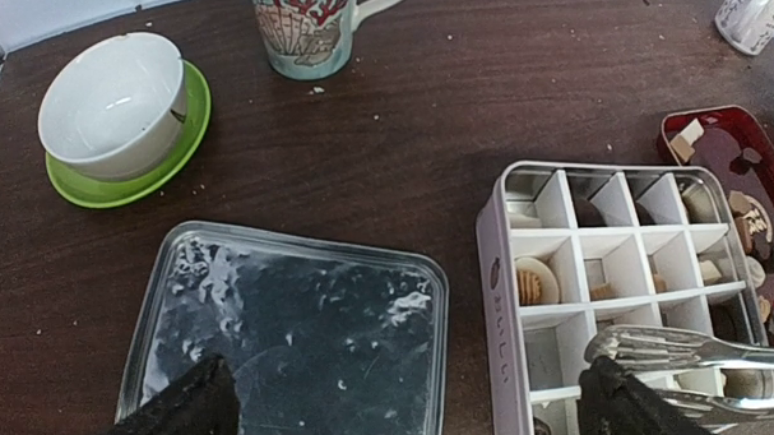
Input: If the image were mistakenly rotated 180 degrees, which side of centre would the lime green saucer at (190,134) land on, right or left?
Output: Right
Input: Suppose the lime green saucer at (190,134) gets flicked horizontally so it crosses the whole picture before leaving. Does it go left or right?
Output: Right
